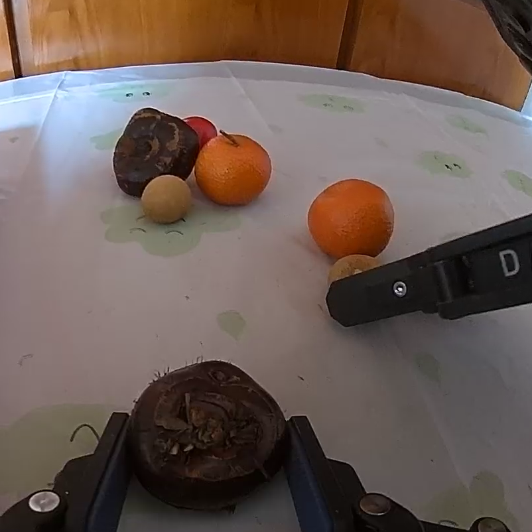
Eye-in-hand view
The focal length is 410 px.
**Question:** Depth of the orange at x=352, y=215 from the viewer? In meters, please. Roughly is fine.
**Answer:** I'd say 0.17 m.

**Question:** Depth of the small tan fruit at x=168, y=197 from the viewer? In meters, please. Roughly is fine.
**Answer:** I'd say 0.19 m.

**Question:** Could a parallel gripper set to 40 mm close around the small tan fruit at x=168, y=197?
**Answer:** yes

